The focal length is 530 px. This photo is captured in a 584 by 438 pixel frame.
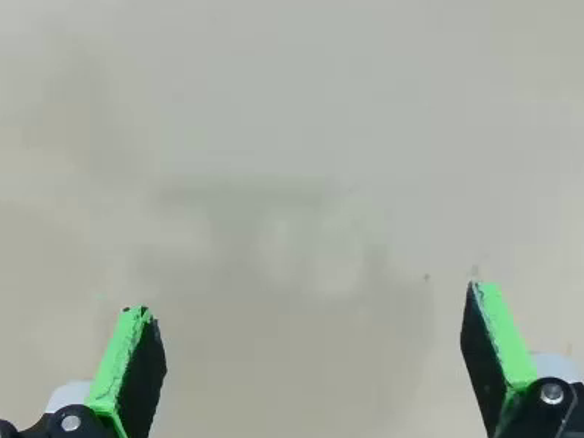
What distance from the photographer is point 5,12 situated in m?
0.240

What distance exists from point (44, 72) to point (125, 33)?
0.047m

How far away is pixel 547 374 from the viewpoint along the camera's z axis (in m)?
0.097

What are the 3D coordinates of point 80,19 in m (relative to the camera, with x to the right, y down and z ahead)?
(-0.109, -0.102, 0.246)

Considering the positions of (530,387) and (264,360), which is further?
(264,360)

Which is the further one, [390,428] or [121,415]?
[390,428]

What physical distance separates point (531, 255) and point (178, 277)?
0.191 metres

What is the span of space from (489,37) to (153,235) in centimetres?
21.3

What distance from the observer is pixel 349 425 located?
0.867 ft

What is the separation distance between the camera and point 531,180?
280 mm

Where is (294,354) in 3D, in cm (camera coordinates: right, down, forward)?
(0.2, 6.8, 26.1)

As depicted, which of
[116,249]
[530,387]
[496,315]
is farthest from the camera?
[116,249]

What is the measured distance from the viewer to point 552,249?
28.1cm

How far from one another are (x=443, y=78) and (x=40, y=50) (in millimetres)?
214

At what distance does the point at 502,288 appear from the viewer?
0.275m

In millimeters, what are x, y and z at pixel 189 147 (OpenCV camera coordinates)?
(-50, -35, 254)

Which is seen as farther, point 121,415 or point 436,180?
point 436,180

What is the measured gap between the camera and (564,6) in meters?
0.287

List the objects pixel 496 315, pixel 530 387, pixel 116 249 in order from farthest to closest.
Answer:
pixel 116 249, pixel 496 315, pixel 530 387

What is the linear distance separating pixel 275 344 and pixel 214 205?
0.247 ft

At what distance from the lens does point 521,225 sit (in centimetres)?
27.8

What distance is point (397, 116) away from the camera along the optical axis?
0.269 metres

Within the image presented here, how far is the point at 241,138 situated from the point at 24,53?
123mm
